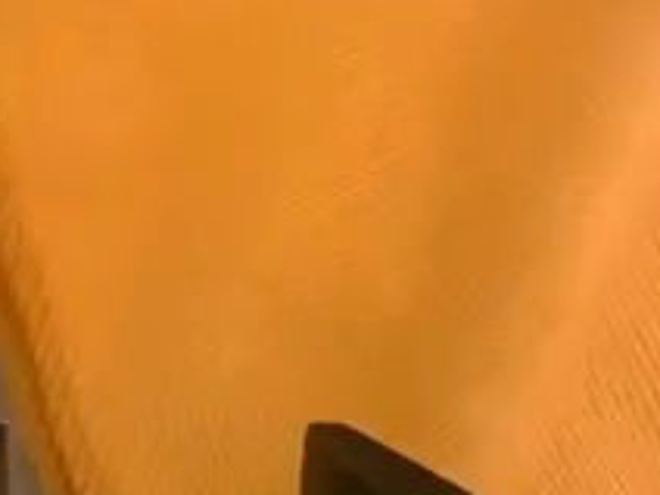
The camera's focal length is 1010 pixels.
In terms of depth, which comes first from the camera: point (586, 157) or point (70, 259)?
Answer: Point (70, 259)
What's nearer the camera in this picture, point (639, 91) or point (272, 182)?
Answer: Point (272, 182)
How far off is point (368, 147) from whoever took this picture in cm?
Answer: 16.6 cm
How much is the distance from point (188, 179) to point (368, 147) in cm?
Answer: 3.0 cm
How far is point (188, 179) from where the picture was taken in cm?
Answer: 15.3 cm
